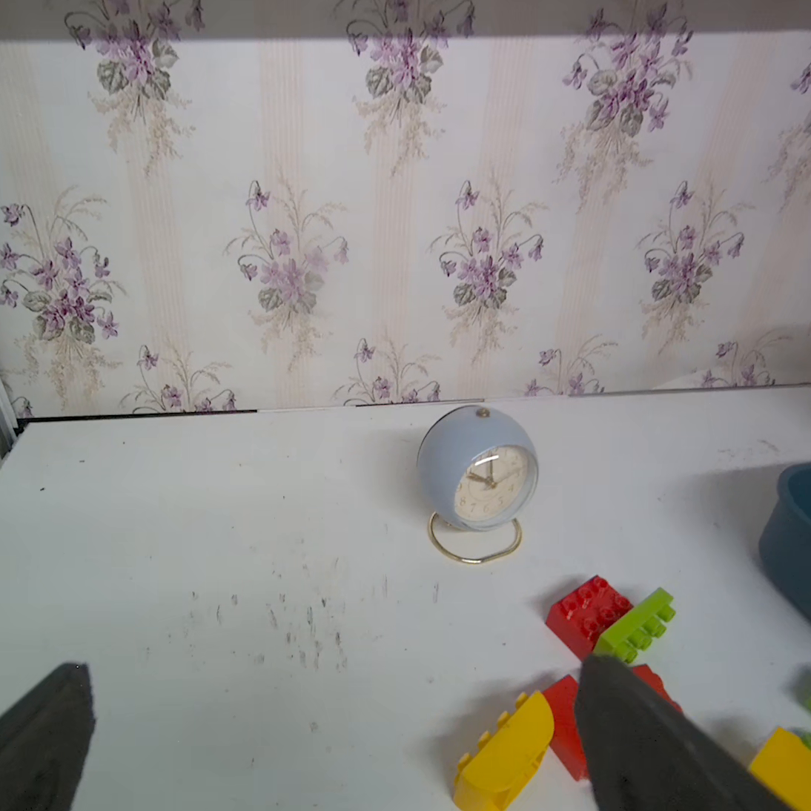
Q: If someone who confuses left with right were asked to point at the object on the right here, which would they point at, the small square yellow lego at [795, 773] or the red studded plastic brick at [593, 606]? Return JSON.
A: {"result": "the red studded plastic brick"}
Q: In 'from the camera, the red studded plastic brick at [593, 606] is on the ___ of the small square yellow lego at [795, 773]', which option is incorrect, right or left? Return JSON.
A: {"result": "right"}
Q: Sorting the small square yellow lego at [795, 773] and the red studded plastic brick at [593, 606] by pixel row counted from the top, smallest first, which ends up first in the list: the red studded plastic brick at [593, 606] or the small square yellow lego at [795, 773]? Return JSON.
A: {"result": "the red studded plastic brick"}
